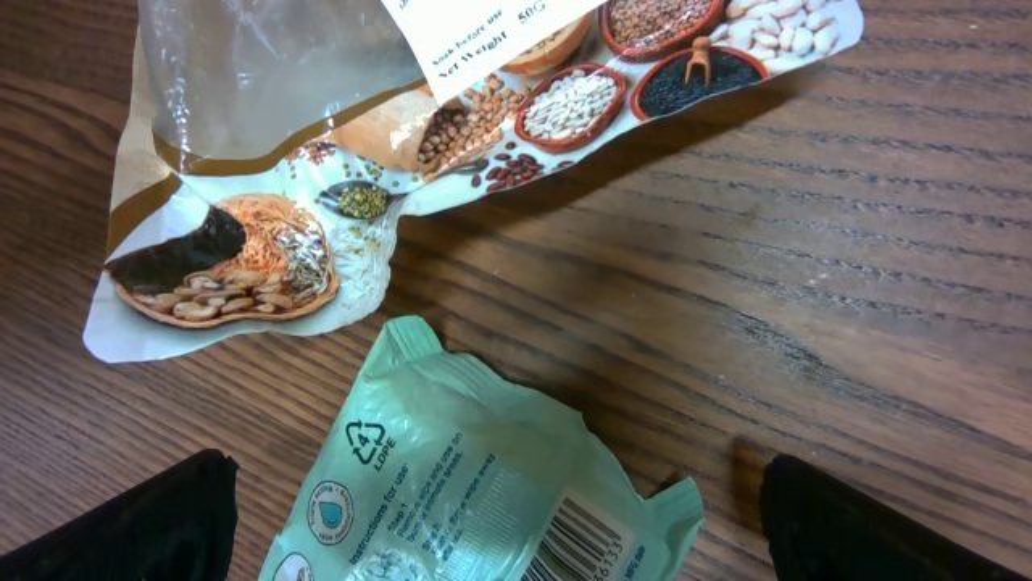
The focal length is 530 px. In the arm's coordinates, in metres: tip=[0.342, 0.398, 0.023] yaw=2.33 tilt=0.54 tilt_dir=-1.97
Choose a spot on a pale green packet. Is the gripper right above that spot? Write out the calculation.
Pale green packet: at (470, 486)
Where the gripper would land: (521, 467)
Gap right in the image ≈ -0.010 m
Gap up in the image ≈ -0.005 m
Image right, in the arm's axes = (cos(yaw), sin(yaw)) = (cos(2.33), sin(2.33)) = (-0.688, 0.725)
Image up, in the arm's axes = (-sin(yaw), cos(yaw)) = (-0.725, -0.688)
Move = gap right × image right + gap up × image up = -0.010 × (-0.688, 0.725) + (-0.005) × (-0.725, -0.688) = (0.011, -0.004) m
Goal = tip + move = (0.342, 0.398) + (0.011, -0.004) = (0.353, 0.394) m
Length of the move = √(0.011² + (-0.004)²) = 0.012 m
Lined up (within 0.02 m)? 0.012 < 0.02, so yes
